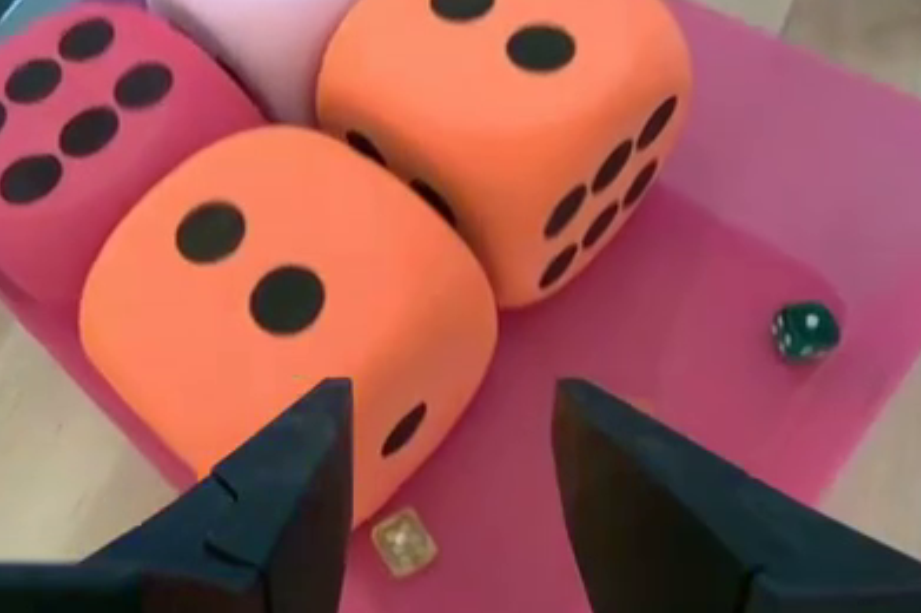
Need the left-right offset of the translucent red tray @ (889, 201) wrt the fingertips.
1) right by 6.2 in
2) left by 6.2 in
1) right by 6.2 in
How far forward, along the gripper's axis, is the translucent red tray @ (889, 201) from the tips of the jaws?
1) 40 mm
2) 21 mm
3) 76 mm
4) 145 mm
4) 145 mm
